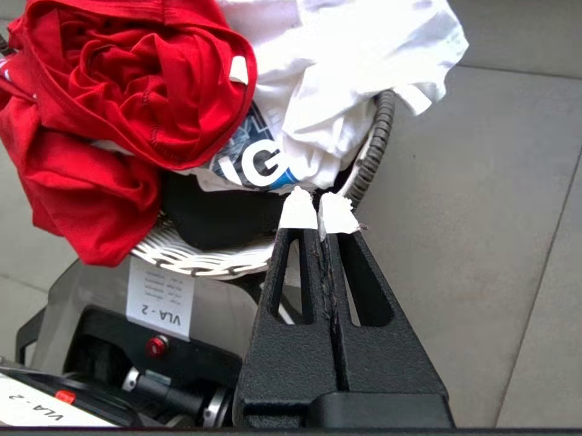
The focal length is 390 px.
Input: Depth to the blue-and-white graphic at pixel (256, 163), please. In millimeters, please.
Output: 375 mm
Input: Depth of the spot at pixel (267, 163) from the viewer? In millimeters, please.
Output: 375 mm
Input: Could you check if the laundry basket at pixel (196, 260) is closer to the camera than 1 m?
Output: yep
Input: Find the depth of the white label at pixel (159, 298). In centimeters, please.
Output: 52.7 cm
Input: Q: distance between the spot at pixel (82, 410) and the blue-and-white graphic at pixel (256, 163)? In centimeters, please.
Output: 29.9 cm
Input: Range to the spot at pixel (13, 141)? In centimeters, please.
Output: 38.1 cm
